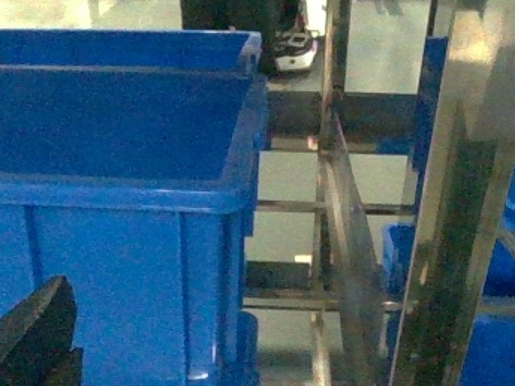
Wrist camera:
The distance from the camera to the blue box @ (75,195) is 37cm.
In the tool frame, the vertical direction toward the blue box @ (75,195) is down.
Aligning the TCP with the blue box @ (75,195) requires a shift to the left.
